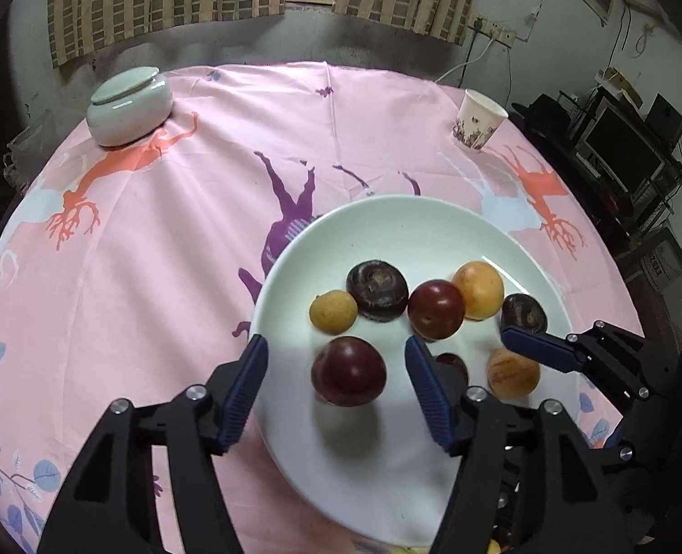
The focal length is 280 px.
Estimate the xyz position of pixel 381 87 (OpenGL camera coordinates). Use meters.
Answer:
(0.076, 0.344, -0.419)

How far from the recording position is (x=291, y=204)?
239 mm

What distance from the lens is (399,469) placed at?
0.456ft

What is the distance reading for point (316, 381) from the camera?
133 millimetres

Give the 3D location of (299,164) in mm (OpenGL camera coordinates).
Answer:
(-42, 116, -269)

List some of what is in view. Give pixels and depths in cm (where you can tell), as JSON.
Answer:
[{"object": "monitor", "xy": [621, 156]}, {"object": "white plate", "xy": [426, 224], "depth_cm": 22.5}, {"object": "lidded white pot", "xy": [129, 106], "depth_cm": 22.4}, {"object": "dark red plum", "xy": [348, 377], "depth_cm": 12.4}, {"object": "paper cup", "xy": [478, 122], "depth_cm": 31.1}]

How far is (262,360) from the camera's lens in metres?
0.12

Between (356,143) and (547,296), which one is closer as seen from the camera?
(547,296)

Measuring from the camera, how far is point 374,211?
21.1cm

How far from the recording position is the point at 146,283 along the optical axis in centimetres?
17.6

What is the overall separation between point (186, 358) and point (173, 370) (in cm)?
1.4

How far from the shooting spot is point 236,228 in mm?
216

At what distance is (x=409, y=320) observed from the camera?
0.18 metres

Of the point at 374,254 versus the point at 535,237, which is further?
the point at 535,237

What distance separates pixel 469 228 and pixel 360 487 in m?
0.22

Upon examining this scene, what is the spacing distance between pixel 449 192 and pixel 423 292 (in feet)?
0.58

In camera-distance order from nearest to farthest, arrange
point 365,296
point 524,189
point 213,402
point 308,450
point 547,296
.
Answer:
1. point 213,402
2. point 308,450
3. point 365,296
4. point 547,296
5. point 524,189

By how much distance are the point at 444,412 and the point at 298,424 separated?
3.69 inches
